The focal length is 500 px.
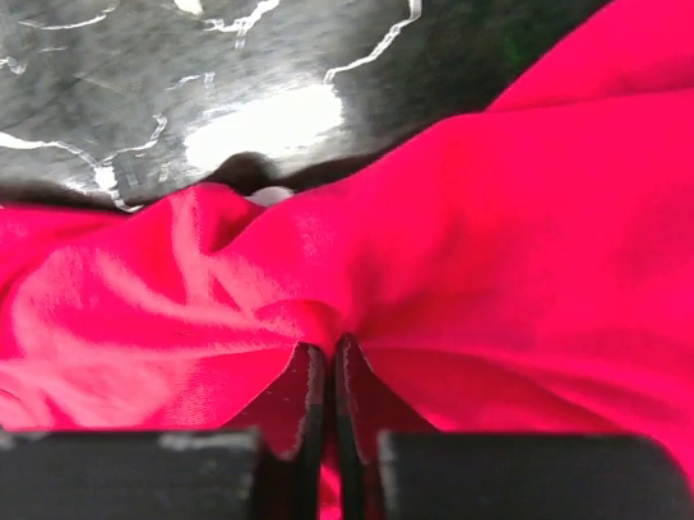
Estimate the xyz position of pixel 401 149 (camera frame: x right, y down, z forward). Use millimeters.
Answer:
(13, -27, 124)

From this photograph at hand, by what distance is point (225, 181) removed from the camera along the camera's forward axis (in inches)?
5.69

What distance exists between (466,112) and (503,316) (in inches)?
2.11

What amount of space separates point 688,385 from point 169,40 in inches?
6.38

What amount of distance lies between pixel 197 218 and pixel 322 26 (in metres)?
0.057

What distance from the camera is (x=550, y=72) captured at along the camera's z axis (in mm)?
116

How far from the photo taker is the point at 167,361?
5.67 inches

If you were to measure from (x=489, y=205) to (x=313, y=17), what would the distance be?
2.45 inches

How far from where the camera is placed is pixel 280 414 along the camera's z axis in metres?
0.085

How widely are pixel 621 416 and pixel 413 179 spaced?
3.47 inches

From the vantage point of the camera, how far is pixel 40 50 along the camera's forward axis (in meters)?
0.133

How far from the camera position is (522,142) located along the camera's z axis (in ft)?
0.388

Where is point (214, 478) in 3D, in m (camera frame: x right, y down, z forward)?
(-0.009, 0.014, 0.032)

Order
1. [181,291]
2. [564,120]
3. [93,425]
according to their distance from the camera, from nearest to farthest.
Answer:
1. [564,120]
2. [181,291]
3. [93,425]

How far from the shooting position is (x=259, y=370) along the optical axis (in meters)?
0.140

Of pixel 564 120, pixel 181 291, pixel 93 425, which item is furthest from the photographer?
pixel 93 425

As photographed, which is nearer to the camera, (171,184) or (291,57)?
(291,57)

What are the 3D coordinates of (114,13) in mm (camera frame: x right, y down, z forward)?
(-59, -63, 126)

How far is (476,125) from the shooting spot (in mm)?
119

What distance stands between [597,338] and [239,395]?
99 millimetres

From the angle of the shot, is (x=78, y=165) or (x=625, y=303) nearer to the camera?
(x=625, y=303)

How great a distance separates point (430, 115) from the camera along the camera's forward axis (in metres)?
0.128

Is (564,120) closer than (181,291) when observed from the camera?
Yes
